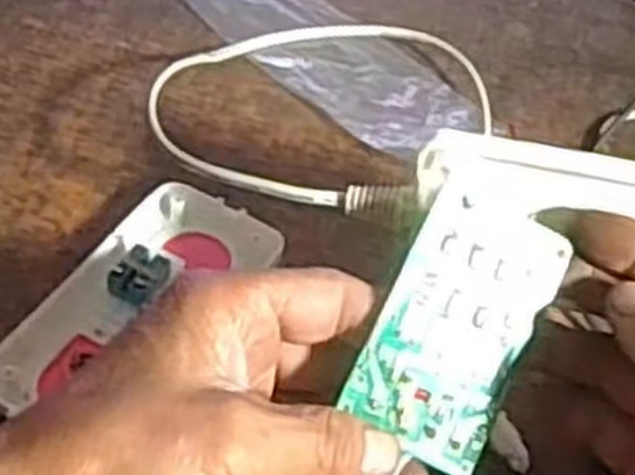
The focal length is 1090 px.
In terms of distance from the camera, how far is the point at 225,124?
1.673 feet

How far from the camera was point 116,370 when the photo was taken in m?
0.314

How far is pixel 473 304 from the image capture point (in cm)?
35.4

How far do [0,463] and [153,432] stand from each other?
0.137 ft

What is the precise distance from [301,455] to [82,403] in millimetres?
64

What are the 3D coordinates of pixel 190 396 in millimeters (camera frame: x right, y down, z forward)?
(-36, 44, 305)

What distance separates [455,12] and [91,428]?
0.367 m

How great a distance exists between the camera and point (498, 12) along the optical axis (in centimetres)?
59.5

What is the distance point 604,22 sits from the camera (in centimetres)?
60.1

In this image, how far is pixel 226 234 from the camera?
1.496 feet

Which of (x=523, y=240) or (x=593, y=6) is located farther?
(x=593, y=6)

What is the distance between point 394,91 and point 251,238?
0.418 ft

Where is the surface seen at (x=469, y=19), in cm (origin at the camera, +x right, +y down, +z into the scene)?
(8.3, -11.9, 58.9)

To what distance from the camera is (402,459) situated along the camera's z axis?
0.349 metres

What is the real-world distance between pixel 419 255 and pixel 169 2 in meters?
0.271

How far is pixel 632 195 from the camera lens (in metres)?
0.363

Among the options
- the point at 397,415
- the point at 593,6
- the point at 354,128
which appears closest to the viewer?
the point at 397,415

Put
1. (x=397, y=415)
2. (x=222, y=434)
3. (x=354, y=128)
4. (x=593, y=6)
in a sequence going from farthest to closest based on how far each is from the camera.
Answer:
(x=593, y=6) → (x=354, y=128) → (x=397, y=415) → (x=222, y=434)

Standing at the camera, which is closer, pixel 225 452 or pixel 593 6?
pixel 225 452

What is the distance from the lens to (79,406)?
0.308m

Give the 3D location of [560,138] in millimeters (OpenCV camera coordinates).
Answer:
(117, -48, 526)

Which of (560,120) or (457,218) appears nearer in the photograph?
(457,218)

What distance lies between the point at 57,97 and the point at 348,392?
24.0 cm
